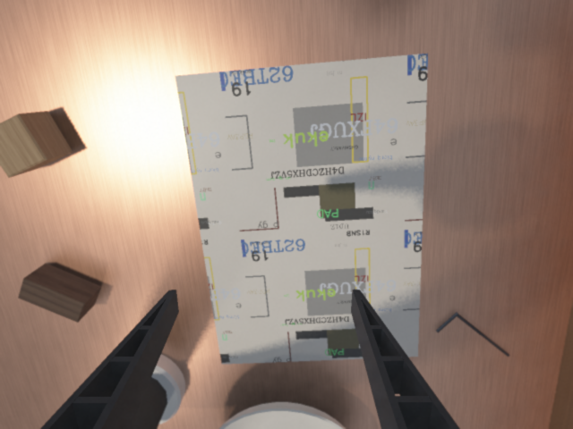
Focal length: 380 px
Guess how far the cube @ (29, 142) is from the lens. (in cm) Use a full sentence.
The estimated depth of the cube @ (29, 142) from the camera is 30.8 centimeters.

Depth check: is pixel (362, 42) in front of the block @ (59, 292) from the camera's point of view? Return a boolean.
True

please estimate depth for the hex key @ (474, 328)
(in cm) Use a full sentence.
The hex key @ (474, 328) has a depth from the camera of 38.8 centimeters.

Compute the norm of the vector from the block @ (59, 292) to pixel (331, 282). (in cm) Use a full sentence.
Pixel (331, 282) lies at a distance from the block @ (59, 292) of about 25.8 centimeters.

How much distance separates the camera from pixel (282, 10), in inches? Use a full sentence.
Relative to the camera, pixel (282, 10) sits at a depth of 12.0 inches.

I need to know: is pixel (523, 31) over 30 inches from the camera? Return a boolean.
False

